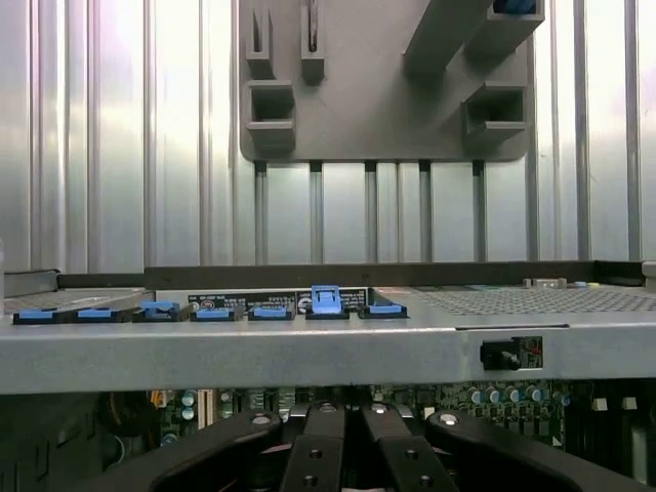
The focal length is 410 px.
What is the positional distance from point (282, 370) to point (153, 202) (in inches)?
8.26

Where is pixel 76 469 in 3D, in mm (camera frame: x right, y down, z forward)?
(-118, 103, 188)

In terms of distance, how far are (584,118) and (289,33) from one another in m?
0.228

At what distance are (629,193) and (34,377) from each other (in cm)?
37.2

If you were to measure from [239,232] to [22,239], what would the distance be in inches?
5.87

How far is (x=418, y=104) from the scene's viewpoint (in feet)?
0.953

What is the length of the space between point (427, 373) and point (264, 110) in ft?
0.668

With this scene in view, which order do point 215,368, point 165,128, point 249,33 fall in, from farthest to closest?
point 165,128 → point 249,33 → point 215,368

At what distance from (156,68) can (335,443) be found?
293 mm

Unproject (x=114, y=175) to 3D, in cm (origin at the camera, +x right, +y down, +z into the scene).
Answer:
(-15.1, -5.3, 28.4)

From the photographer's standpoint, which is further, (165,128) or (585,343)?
(165,128)

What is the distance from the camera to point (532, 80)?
0.300 metres

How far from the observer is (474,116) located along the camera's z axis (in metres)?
0.282

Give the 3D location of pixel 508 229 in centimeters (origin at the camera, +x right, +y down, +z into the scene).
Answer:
(13.4, -1.6, 29.6)

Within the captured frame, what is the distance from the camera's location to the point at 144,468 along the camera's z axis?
7.9cm

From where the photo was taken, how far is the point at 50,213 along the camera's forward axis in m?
0.279

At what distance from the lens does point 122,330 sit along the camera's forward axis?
0.408ft

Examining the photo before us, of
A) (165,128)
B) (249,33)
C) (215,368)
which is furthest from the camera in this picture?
(165,128)

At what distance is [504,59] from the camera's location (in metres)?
0.293

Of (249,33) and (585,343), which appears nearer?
(585,343)

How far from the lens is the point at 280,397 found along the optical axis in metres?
0.267

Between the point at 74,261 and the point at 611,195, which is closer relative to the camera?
the point at 74,261

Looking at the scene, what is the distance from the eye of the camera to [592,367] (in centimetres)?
12.4
